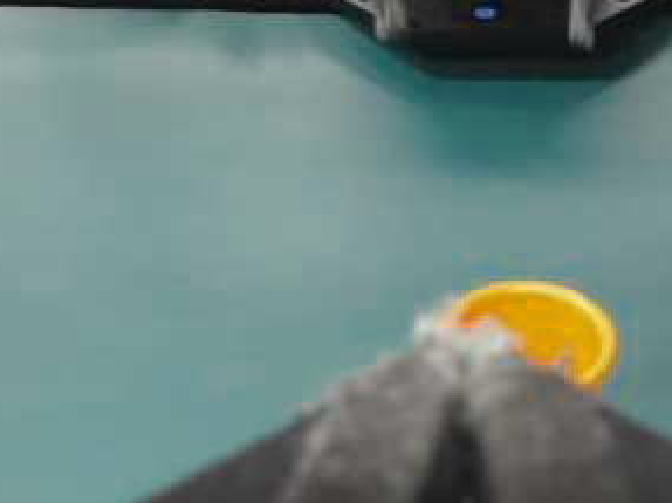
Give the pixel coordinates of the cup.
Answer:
[542, 326]

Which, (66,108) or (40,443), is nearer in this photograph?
(40,443)

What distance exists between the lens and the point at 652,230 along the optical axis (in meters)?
0.578

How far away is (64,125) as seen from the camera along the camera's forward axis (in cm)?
66.3

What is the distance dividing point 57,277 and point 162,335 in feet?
0.186

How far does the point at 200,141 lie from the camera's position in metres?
0.647

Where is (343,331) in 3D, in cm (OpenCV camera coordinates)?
(0.2, 2.8, 53.2)

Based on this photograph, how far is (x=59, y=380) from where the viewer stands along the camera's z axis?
0.515 m

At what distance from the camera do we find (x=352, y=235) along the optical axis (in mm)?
583

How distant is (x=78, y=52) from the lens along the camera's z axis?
2.360 ft

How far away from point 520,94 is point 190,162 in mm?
149

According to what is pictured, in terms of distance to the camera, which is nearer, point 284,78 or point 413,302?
point 413,302

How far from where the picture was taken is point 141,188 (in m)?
0.616

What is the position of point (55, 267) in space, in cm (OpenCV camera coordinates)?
(-10.3, 0.6, 57.2)

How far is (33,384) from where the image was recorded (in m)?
0.513

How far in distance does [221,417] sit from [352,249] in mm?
106

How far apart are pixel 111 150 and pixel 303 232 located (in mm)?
104
